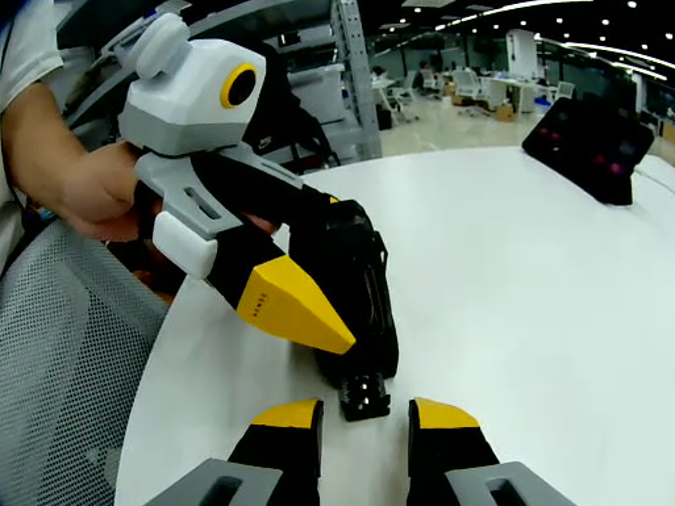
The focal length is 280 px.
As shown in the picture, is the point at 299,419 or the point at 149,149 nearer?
the point at 299,419

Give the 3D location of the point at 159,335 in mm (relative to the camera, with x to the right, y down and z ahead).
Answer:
(-173, 77, 221)

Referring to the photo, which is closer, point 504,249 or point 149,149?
point 149,149

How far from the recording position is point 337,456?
0.386 ft

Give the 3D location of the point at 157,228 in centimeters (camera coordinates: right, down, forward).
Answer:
(-7.8, -1.1, 10.2)

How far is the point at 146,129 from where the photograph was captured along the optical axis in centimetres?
10.3

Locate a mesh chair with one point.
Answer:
(33, 375)

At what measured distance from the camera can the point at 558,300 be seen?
0.515 feet

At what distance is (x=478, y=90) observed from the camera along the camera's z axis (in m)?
3.362

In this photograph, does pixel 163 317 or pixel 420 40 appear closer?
pixel 163 317

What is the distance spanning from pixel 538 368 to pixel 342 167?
40.9 cm

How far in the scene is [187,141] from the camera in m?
0.117

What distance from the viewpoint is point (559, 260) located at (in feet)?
0.609

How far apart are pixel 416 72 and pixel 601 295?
5.608 metres

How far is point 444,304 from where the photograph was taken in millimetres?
185

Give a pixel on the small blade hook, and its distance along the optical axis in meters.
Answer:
(365, 394), 0.129 meters

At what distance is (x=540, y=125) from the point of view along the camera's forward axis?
14.53 inches

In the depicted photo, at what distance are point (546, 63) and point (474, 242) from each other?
5677 mm

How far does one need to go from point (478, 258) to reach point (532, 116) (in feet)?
14.057
